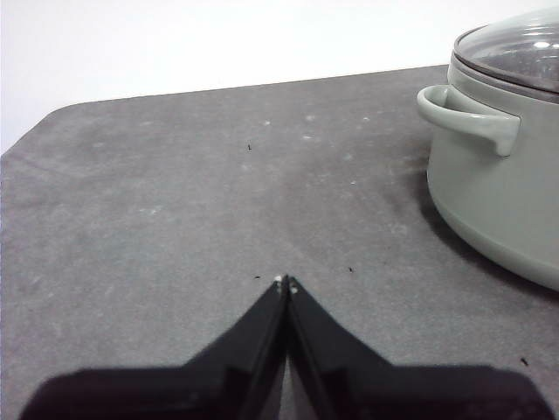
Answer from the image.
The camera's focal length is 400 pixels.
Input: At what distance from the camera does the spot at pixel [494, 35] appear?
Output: It's roughly 13.0 inches from the lens.
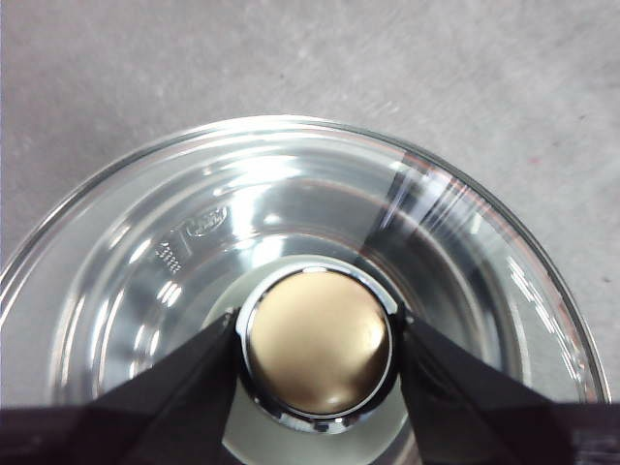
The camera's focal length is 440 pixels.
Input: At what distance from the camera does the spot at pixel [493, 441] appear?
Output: It's roughly 2.7 inches from the lens.
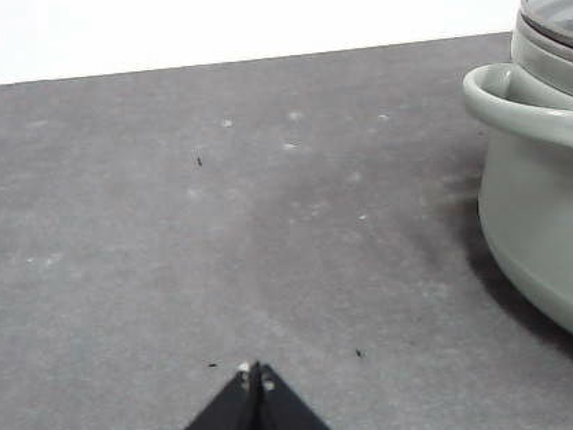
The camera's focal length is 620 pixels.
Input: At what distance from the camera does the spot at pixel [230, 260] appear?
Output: It's roughly 15.1 inches from the lens.
